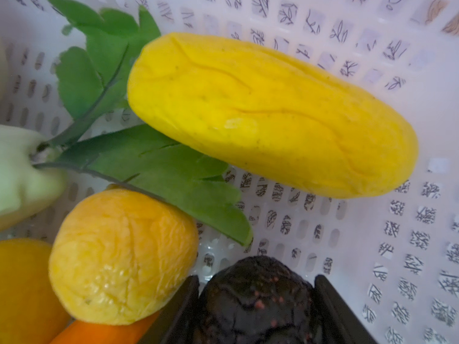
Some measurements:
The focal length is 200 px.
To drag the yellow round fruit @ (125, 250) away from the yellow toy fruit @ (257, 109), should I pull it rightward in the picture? No
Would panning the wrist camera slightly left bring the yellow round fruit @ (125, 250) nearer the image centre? Yes
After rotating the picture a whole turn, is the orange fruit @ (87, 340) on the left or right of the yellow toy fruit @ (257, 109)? Left
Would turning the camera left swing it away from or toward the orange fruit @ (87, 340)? Toward
